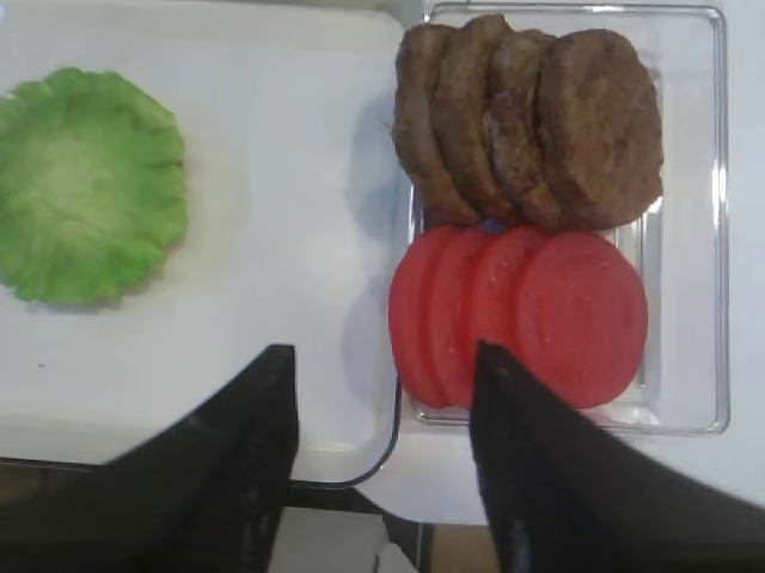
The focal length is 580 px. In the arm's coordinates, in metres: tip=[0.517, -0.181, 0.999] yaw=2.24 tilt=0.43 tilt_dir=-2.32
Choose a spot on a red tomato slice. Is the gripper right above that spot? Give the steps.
Red tomato slice: at (580, 307)
Where the gripper would land: (401, 345)
Error right in the picture ≈ 0.081 m
Error up in the picture ≈ 0.015 m
Picture right, in the arm's axes = (cos(yaw), sin(yaw)) = (cos(2.24), sin(2.24)) = (-0.620, 0.784)
Picture up, in the arm's axes = (-sin(yaw), cos(yaw)) = (-0.784, -0.620)
Move = error right * picture right + error up * picture up = 0.081 * (-0.620, 0.784) + 0.015 * (-0.784, -0.620) = (-0.062, 0.054) m
Target = tip + move = (0.517, -0.181) + (-0.062, 0.054) = (0.455, -0.127) m
Distance to move = sqrt((-0.062)^2 + 0.054^2) = 0.082 m
Lined up (within 0.02 m)? 0.082 >= 0.02, so no
